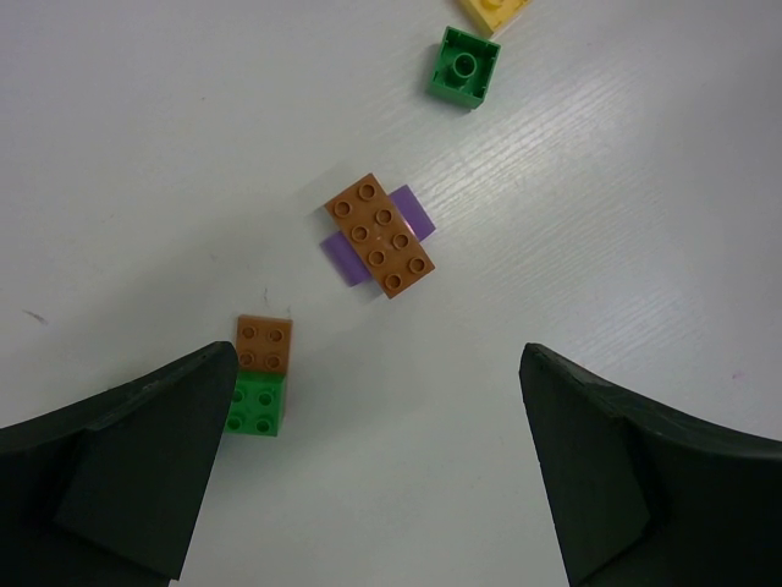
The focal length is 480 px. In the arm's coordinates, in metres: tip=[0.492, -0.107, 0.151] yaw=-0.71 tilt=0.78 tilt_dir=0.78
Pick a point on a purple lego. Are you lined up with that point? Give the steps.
Purple lego: at (337, 250)
Where the gripper would land if lowered straight down: (367, 301)
Error right in the image ≈ -0.017 m
Error up in the image ≈ 0.032 m
Image right, in the arm's axes = (cos(yaw), sin(yaw)) = (cos(-0.71), sin(-0.71)) = (0.758, -0.652)
Image up, in the arm's axes = (-sin(yaw), cos(yaw)) = (0.652, 0.758)
Move = error right * image right + error up * image up = -0.017 * (0.758, -0.652) + 0.032 * (0.652, 0.758) = (0.008, 0.035) m
Target = tip + move = (0.492, -0.107) + (0.008, 0.035) = (0.500, -0.072) m
Distance to move = sqrt(0.008^2 + 0.035^2) = 0.036 m
Lined up (within 0.02 m)? 0.036 >= 0.02, so no
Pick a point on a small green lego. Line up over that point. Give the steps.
Small green lego: at (460, 80)
Where the gripper would land if lowered straight down: (367, 301)
Error right in the image ≈ 0.053 m
Error up in the image ≈ 0.126 m
Image right, in the arm's axes = (cos(yaw), sin(yaw)) = (cos(-0.71), sin(-0.71)) = (0.758, -0.652)
Image up, in the arm's axes = (-sin(yaw), cos(yaw)) = (0.652, 0.758)
Move = error right * image right + error up * image up = 0.053 * (0.758, -0.652) + 0.126 * (0.652, 0.758) = (0.122, 0.061) m
Target = tip + move = (0.492, -0.107) + (0.122, 0.061) = (0.614, -0.046) m
Distance to move = sqrt(0.122^2 + 0.061^2) = 0.136 m
Already lined up (within 0.02 m)? 0.136 >= 0.02, so no
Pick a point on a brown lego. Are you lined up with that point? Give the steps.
Brown lego: at (362, 210)
Where the gripper would land if lowered straight down: (367, 301)
Error right in the image ≈ -0.002 m
Error up in the image ≈ 0.053 m
Image right, in the arm's axes = (cos(yaw), sin(yaw)) = (cos(-0.71), sin(-0.71)) = (0.758, -0.652)
Image up, in the arm's axes = (-sin(yaw), cos(yaw)) = (0.652, 0.758)
Move = error right * image right + error up * image up = -0.002 * (0.758, -0.652) + 0.053 * (0.652, 0.758) = (0.033, 0.041) m
Target = tip + move = (0.492, -0.107) + (0.033, 0.041) = (0.525, -0.066) m
Distance to move = sqrt(0.033^2 + 0.041^2) = 0.053 m
Lined up (within 0.02 m)? 0.053 >= 0.02, so no
